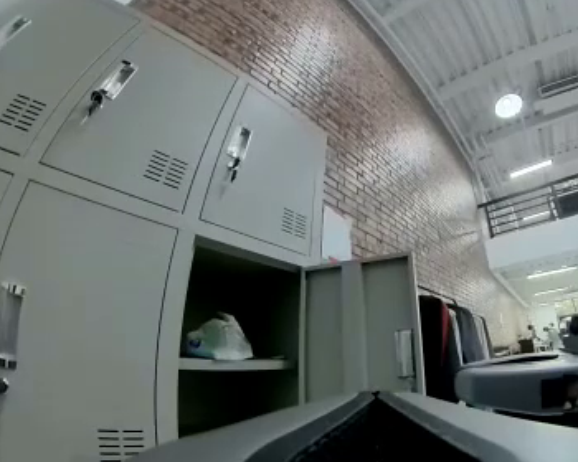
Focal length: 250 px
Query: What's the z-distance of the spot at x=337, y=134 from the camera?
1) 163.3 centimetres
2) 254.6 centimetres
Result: 1
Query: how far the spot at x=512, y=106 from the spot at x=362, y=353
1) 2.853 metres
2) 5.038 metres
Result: 2
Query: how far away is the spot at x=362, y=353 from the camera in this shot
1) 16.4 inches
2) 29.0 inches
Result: 1
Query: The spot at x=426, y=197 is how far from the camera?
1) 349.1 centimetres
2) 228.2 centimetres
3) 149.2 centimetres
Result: 2
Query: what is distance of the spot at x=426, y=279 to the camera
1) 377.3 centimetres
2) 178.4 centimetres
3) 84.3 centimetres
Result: 2
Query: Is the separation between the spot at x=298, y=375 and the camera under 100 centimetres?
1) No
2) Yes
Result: 2
